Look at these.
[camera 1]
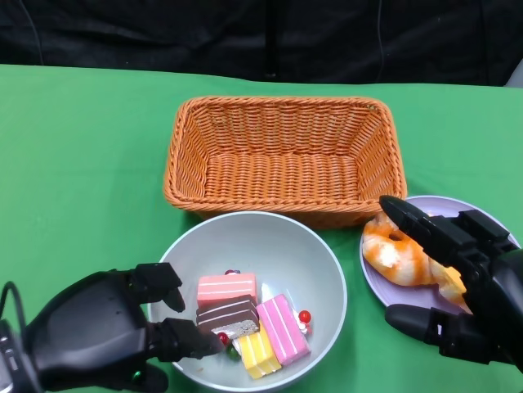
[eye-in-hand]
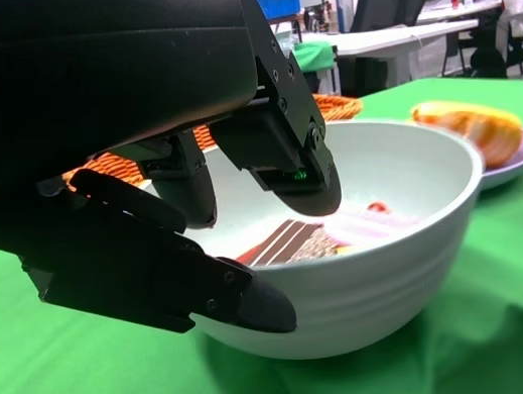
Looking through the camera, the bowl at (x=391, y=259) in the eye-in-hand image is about 16.9 centimeters away.
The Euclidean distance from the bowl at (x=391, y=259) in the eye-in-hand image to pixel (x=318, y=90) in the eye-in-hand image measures 103.8 centimeters.
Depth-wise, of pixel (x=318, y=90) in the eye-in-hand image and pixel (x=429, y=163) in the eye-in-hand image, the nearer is pixel (x=429, y=163) in the eye-in-hand image.
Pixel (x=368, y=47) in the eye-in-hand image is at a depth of 122.8 centimeters.
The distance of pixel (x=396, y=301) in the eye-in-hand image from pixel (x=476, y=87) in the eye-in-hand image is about 65.2 centimeters.
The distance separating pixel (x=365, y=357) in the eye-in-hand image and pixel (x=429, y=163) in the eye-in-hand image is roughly 14.1 centimeters.
